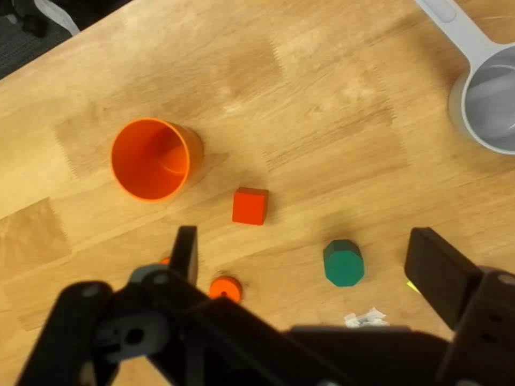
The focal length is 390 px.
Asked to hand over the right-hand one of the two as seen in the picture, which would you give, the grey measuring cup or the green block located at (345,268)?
the grey measuring cup
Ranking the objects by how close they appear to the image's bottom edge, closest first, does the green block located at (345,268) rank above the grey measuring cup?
yes
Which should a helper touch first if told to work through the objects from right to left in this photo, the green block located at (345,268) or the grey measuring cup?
the grey measuring cup
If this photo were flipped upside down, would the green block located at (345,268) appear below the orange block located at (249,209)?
no
